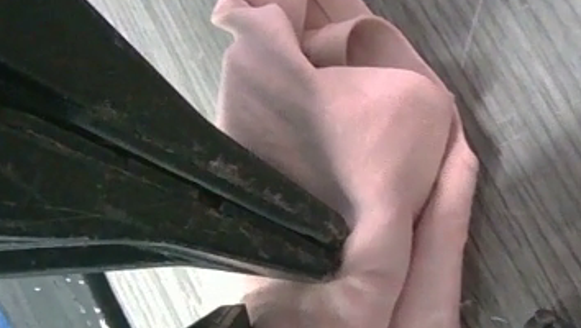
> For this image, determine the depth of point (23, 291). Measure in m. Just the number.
0.276
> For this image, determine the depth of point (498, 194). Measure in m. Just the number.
0.144
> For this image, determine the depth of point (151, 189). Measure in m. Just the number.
0.110
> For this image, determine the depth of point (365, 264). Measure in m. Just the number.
0.138
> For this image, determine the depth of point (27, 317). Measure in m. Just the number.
0.276
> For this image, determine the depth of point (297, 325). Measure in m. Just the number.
0.142
